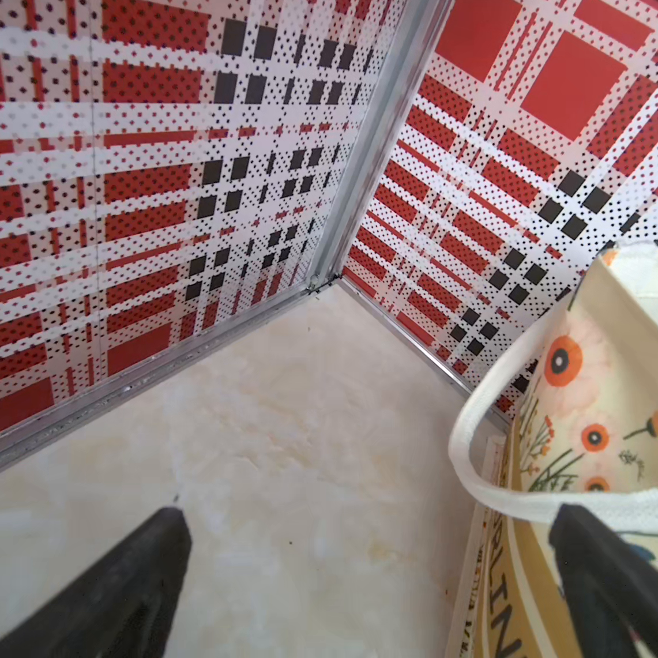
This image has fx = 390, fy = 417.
**Question:** To centre the canvas bag @ x=641, y=404 in view, should the wrist camera pan right or left?
**Answer:** Right.

**Question:** Suppose the robot wants the canvas bag @ x=641, y=404 dead centre in its view. Should it rotate the camera right or left?
**Answer:** Right.

